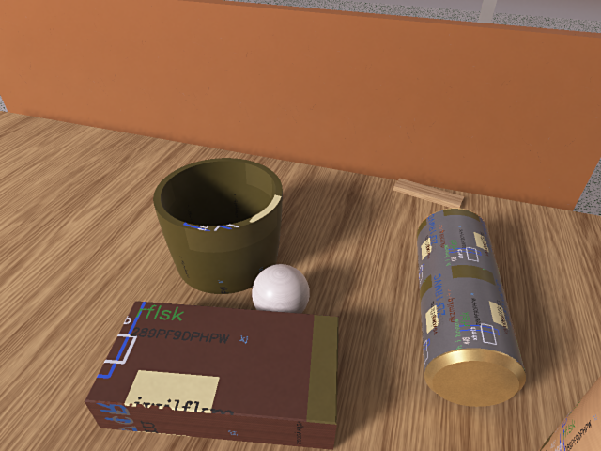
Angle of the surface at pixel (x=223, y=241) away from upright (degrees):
2
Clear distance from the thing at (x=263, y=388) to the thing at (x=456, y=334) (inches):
2.0
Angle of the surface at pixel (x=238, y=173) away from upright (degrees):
2
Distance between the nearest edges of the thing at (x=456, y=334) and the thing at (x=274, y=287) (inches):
2.9
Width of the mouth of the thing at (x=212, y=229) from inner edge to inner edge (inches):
3.3
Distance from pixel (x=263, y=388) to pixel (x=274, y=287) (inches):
2.7
